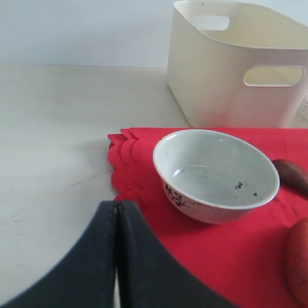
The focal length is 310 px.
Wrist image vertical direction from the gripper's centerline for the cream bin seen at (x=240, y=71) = up
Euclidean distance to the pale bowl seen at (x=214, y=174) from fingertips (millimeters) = 277
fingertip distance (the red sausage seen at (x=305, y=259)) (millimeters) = 227
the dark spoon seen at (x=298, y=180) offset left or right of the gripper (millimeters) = right: 209
